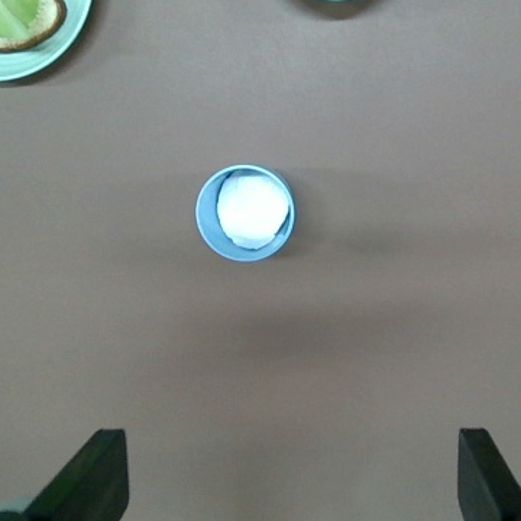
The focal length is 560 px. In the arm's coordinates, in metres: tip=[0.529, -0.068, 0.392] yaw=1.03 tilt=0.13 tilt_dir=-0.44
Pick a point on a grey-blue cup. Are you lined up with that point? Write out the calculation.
Grey-blue cup: pixel (285, 230)
Spot straight below the gripper: (313, 202)
Gap right in the image: about -0.025 m
Gap up in the image: about -0.015 m
Image right, in the arm's axes = (cos(yaw), sin(yaw)) = (cos(1.03), sin(1.03)) = (0.515, 0.857)
Image up, in the arm's axes = (-sin(yaw), cos(yaw)) = (-0.857, 0.515)
Move = gap right * image right + gap up * image up = -0.025 * (0.515, 0.857) + (-0.015) * (-0.857, 0.515) = (0.000, -0.029) m
New position = tip + move = (0.529, -0.068) + (0.000, -0.029) = (0.529, -0.097) m
Length of the move = sqrt(0.000^2 + (-0.029)^2) = 0.029 m
Lined up (within 0.02 m)? 0.029 >= 0.02, so no
